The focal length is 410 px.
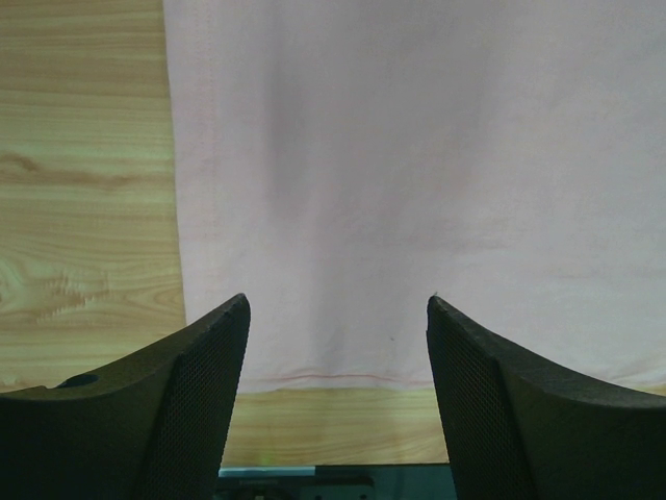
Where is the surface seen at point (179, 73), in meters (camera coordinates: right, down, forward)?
(-0.092, -0.103, 0.231)

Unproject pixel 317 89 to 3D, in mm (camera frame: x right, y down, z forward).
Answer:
(-13, -96, 238)

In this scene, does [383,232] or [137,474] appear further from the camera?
[383,232]

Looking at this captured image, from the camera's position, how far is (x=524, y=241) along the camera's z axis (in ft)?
0.93

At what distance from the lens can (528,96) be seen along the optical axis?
0.24 metres

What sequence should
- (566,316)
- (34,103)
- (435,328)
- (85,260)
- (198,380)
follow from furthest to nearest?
(566,316)
(85,260)
(34,103)
(435,328)
(198,380)

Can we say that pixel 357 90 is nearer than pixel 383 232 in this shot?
Yes

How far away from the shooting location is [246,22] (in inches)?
8.77

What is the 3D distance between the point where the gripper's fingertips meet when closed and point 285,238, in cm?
13.2

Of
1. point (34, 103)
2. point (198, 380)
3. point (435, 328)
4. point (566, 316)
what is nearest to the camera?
point (198, 380)

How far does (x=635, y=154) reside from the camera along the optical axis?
26.2 centimetres

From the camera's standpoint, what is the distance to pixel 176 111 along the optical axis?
0.24m

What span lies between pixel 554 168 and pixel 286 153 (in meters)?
0.17

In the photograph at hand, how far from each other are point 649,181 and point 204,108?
0.29 metres

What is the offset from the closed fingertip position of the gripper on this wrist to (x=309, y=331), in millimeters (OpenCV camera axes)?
(-21, 38, 152)

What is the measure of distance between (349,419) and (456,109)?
0.821ft

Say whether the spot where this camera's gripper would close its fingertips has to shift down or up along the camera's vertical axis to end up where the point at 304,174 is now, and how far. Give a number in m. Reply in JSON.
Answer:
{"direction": "up", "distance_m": 0.070}

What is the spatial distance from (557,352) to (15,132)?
0.40 metres

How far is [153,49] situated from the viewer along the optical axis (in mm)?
225

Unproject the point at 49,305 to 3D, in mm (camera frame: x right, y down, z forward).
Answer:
(-204, 37, 282)

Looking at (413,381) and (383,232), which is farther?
(413,381)

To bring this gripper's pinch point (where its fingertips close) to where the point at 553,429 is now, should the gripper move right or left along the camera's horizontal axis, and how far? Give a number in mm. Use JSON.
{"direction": "right", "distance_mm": 34}

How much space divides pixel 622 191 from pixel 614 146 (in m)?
0.03

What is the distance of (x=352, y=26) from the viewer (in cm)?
22.6

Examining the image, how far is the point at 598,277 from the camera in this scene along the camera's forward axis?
0.972 feet

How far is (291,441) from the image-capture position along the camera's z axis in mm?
342

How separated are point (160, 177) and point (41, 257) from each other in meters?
0.10
